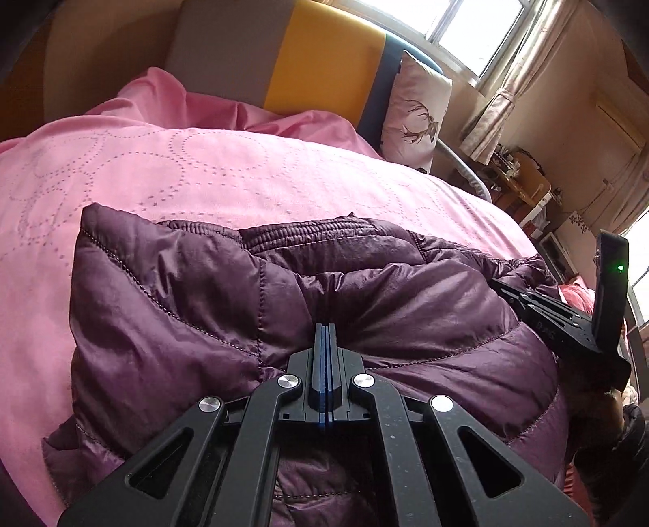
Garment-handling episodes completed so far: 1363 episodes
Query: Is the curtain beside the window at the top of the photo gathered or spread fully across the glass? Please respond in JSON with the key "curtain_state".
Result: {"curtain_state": "gathered"}
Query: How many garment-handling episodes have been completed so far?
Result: 1363 episodes
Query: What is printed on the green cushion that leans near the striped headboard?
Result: The cushion is whitish, with a deer-like print.
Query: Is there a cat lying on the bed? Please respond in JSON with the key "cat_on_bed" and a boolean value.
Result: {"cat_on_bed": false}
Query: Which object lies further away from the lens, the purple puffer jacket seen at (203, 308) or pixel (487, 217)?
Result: pixel (487, 217)
